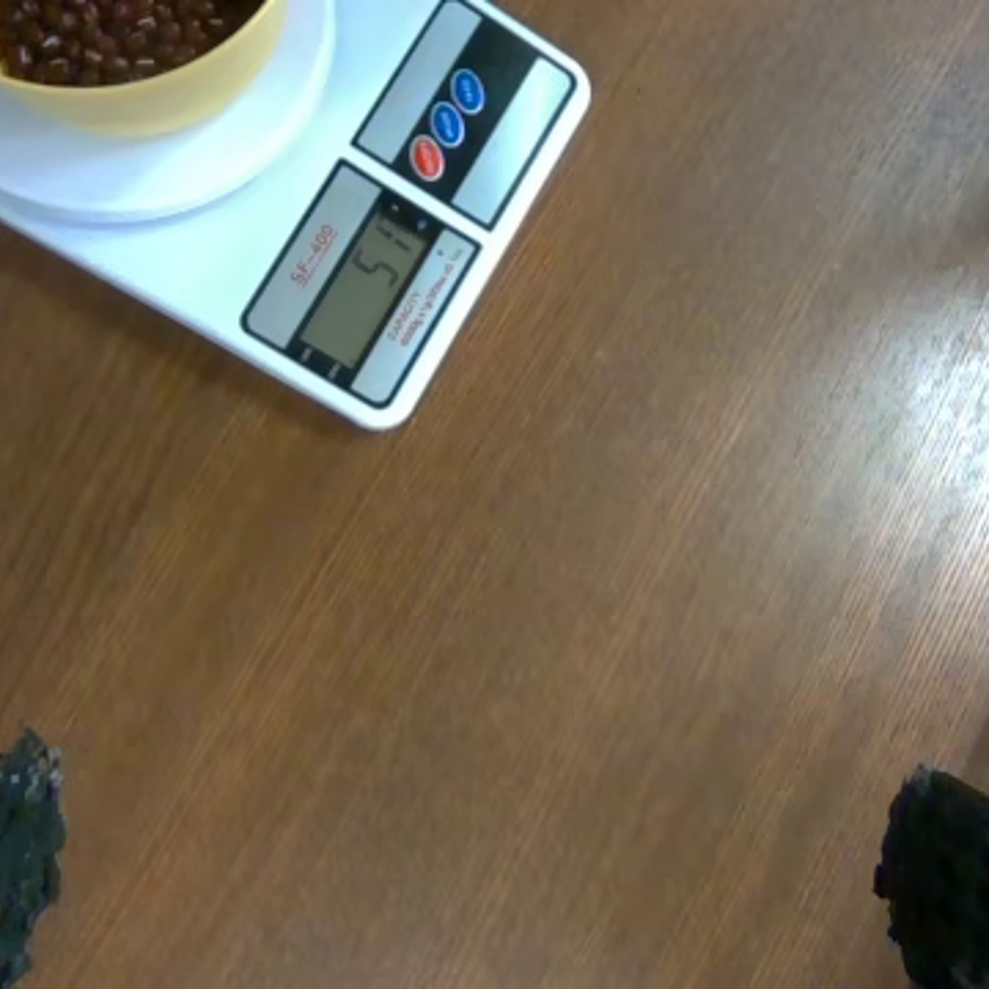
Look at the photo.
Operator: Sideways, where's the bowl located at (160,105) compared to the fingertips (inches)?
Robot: I need to move sideways to line up with the bowl located at (160,105), and the move is 3.6 inches left.
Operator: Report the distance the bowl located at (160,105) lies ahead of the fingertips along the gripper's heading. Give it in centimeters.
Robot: Looking down the gripper's axis, the fingertips are behind the bowl located at (160,105) by 20.3 centimeters.
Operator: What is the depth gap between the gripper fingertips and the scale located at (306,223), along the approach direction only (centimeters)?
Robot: Looking down the gripper's axis, the fingertips are behind the scale located at (306,223) by 23.5 centimeters.
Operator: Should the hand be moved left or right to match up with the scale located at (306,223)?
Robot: For alignment with the scale located at (306,223), the direction of travel is left.
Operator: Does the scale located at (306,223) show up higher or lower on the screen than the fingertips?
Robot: In the shot, the scale located at (306,223) appears higher than the fingertips.
